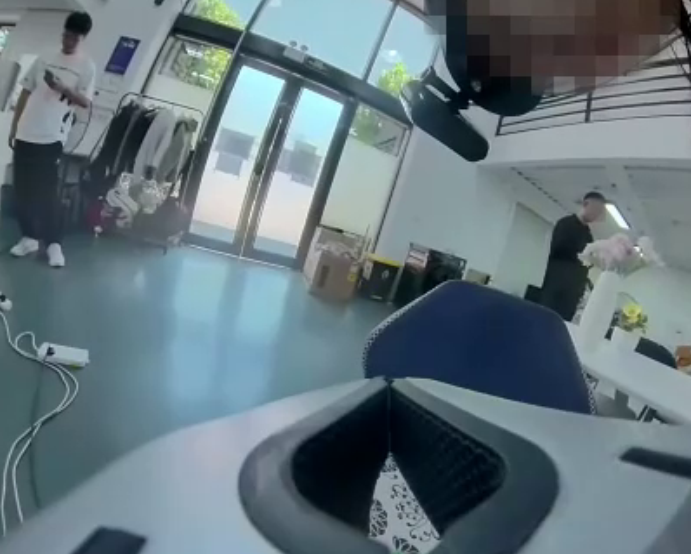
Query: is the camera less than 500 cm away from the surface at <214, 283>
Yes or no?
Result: yes
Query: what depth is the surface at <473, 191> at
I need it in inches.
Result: Looks like 141 in.
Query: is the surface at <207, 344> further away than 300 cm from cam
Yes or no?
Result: no
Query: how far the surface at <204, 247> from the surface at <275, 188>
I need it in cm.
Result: Best guess: 111 cm.
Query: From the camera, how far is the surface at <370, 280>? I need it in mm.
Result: About 3088 mm.
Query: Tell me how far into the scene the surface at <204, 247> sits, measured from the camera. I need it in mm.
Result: Close to 3002 mm.
